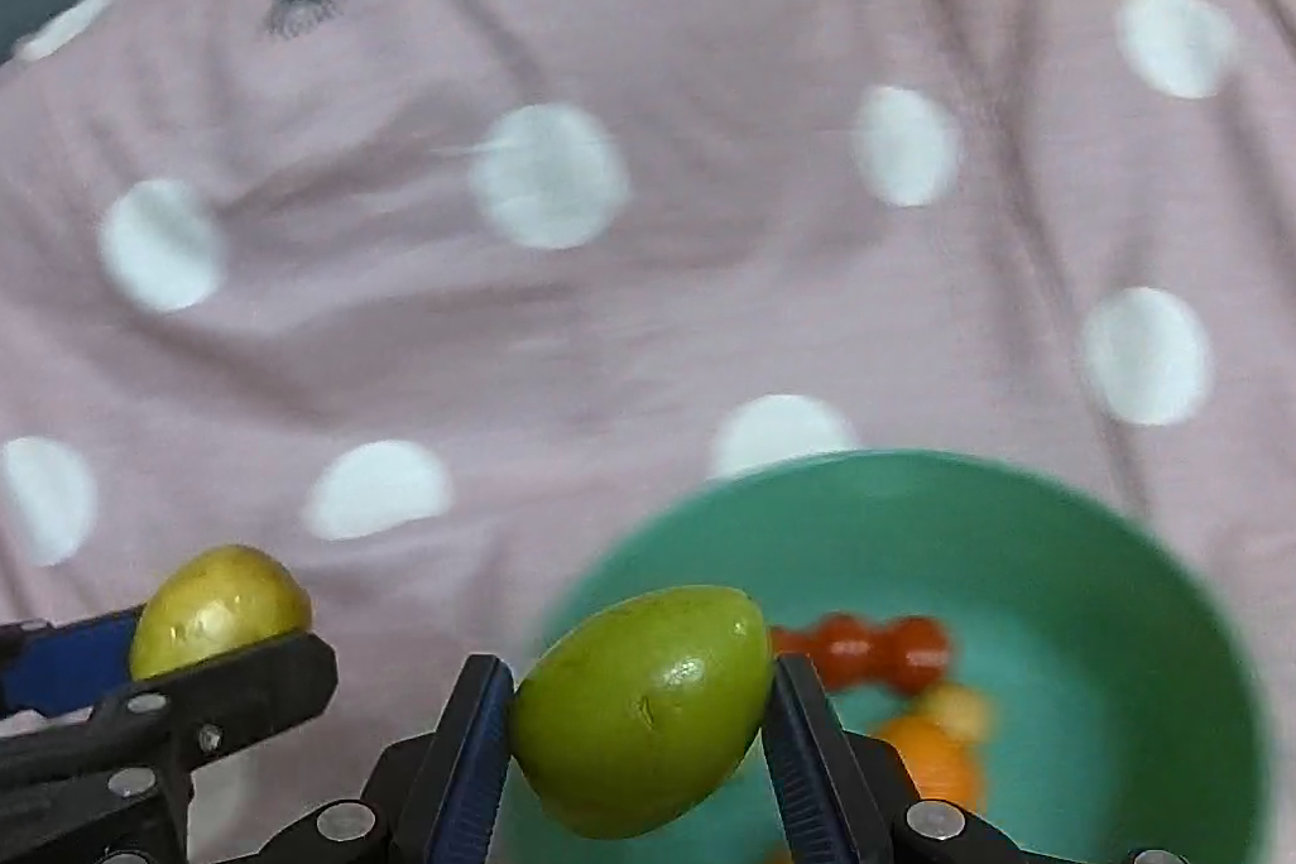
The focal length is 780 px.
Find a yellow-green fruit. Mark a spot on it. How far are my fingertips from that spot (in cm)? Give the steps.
Where the fingertips would meet: at (646, 686), depth ~ 12.9 cm
Yellow-green fruit: at (639, 710), depth ~ 10.1 cm
Ahead = object depth - fingertip depth = 10.1 - 12.9 = -2.8 cm
Right of the fingertips ~ -0.1 cm
Down from the fingertips ~ -0.5 cm
Straight-line distance = sqrt(ahead**2 + right**2 + down**2) = sqrt((-2.8)**2 + (-0.1)**2 + (-0.5)**2) = 2.8 cm
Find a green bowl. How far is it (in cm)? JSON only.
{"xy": [1131, 739], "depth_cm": 21.0}
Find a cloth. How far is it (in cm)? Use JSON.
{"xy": [596, 140], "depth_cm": 34.6}
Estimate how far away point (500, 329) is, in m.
0.375
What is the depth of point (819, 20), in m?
0.345
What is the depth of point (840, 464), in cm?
25.3
